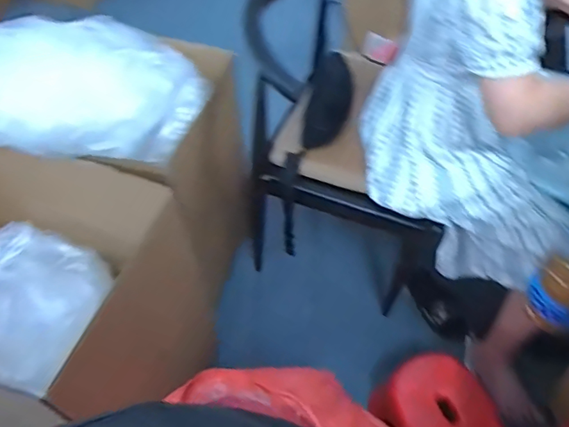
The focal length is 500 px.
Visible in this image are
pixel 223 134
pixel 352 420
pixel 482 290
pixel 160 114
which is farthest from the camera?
pixel 482 290

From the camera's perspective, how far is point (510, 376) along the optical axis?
1069mm

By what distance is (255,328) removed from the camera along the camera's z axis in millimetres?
1333

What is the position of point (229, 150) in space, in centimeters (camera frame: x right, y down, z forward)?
(-11.7, -13.5, 109.8)

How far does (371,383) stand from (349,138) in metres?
0.62

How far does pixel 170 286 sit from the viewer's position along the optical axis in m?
1.04

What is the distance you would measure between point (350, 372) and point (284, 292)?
269 mm

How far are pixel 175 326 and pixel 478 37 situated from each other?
79.6 centimetres

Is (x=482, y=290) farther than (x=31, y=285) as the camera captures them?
Yes

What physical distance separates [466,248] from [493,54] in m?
0.46

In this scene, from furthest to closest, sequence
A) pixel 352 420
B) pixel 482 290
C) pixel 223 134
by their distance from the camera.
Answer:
1. pixel 482 290
2. pixel 223 134
3. pixel 352 420

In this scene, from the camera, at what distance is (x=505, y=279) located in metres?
1.01

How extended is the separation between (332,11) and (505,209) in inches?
25.38

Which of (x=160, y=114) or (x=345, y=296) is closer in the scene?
(x=160, y=114)

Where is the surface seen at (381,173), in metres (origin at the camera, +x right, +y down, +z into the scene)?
(0.196, -0.081, 0.995)

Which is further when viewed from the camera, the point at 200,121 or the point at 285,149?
the point at 285,149

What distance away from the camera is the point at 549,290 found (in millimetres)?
697

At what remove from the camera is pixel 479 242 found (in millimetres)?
981

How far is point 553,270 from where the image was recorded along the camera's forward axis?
2.254ft

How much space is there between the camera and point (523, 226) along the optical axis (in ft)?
2.93

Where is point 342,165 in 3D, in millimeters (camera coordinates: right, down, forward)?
(127, -104, 1084)

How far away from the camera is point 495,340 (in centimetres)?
109.1

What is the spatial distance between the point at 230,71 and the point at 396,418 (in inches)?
31.39
